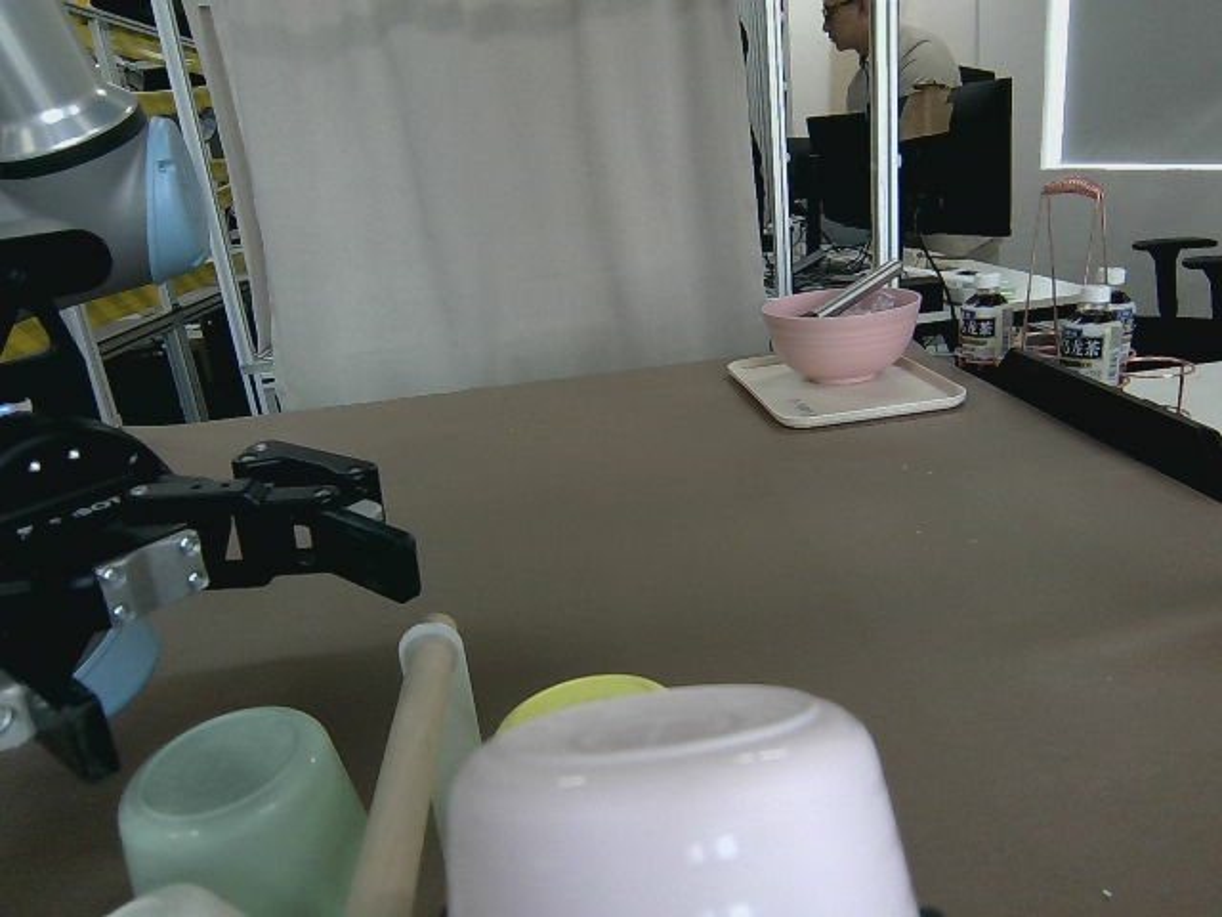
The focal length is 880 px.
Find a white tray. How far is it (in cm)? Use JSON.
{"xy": [905, 386], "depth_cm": 107.0}
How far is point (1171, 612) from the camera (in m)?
0.556
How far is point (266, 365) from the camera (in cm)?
192.7
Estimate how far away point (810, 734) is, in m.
0.105
